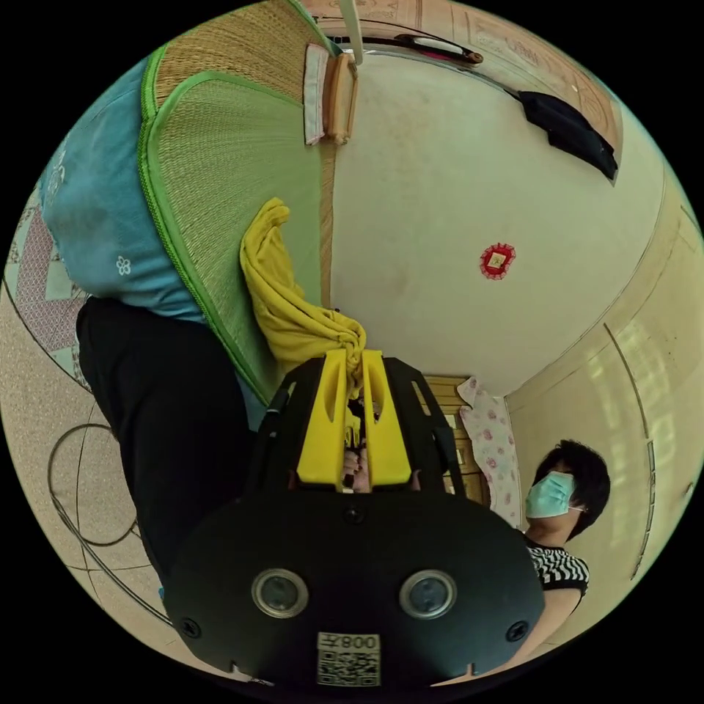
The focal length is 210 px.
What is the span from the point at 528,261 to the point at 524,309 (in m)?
0.725

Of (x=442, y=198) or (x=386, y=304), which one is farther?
(x=386, y=304)

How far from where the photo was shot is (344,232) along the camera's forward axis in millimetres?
1821

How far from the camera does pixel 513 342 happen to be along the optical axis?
2.576 m

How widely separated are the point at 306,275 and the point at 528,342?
324.3cm

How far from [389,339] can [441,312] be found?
2.834 feet

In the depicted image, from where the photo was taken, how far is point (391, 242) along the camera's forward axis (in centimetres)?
184.5

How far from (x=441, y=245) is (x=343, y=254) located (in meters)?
1.011

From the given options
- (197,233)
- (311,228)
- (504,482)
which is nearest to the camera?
(197,233)

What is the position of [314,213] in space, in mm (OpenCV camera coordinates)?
(-246, -890, 1082)

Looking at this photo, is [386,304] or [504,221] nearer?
[504,221]

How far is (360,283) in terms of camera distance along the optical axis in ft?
7.497

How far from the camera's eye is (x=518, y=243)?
4.991 feet

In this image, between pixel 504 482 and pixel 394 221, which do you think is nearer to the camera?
pixel 394 221

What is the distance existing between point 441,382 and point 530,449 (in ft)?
6.704

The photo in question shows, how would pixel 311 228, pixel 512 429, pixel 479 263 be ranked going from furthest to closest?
pixel 512 429 → pixel 479 263 → pixel 311 228

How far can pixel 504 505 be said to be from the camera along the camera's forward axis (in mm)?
2114

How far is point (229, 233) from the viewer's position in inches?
14.86

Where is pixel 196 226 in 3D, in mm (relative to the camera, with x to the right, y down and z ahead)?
(-291, -241, 269)

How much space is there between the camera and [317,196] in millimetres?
1085

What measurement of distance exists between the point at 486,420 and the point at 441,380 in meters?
1.089

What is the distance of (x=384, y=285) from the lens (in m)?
2.263

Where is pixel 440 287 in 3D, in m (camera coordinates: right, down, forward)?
(0.980, -0.795, 2.165)
